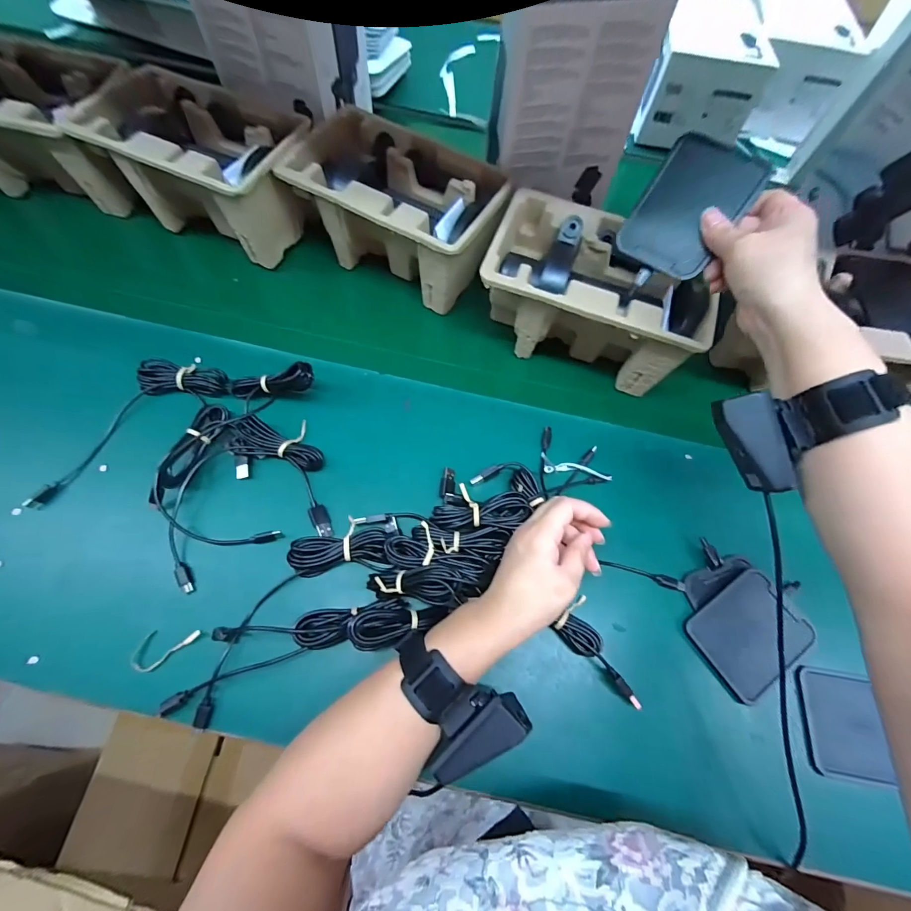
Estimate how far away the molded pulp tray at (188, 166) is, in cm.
47.3
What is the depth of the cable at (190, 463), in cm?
35.8
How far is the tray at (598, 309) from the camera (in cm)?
43.5
